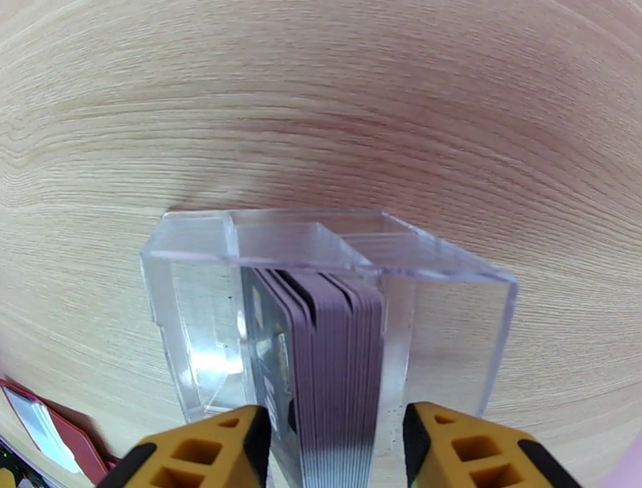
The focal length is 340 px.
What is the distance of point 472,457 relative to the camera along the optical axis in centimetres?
7.0

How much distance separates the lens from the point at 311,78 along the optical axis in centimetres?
11.4

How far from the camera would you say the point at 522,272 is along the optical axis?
0.439 feet

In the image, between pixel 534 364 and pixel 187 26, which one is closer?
pixel 187 26

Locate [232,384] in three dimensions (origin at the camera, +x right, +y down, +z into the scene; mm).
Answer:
(-49, 64, 151)

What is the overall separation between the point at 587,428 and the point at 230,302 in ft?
0.867

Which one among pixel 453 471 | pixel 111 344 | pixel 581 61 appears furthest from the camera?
pixel 111 344

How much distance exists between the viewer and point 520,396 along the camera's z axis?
0.507 feet

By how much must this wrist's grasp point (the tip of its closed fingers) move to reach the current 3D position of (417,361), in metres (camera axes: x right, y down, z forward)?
(0.037, 0.002, 0.057)

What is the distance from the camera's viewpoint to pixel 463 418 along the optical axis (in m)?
0.075

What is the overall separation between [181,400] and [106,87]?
16.5 cm

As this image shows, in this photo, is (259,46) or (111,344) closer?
(259,46)

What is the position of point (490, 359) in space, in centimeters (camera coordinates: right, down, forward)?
(7.7, 5.3, 14.7)

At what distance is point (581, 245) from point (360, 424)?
0.132 meters

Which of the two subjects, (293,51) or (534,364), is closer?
(293,51)

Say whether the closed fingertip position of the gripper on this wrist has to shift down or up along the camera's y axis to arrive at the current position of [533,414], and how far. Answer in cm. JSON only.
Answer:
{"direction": "down", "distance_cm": 5.1}

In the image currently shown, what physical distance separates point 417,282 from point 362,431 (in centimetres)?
7.0

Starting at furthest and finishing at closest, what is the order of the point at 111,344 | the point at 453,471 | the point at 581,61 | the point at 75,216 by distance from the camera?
the point at 111,344 → the point at 75,216 → the point at 581,61 → the point at 453,471

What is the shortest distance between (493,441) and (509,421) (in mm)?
131

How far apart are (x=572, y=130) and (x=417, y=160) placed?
0.079m

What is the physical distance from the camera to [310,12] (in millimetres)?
105

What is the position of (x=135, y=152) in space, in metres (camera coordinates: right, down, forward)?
(-0.086, -0.043, 0.122)

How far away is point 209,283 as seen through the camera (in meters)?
0.137

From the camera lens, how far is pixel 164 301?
14.0 centimetres

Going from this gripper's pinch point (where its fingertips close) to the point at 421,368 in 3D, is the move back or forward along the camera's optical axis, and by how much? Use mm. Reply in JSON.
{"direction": "forward", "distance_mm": 58}

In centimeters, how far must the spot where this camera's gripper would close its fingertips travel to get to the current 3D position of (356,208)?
7.6

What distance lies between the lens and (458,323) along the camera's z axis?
141mm
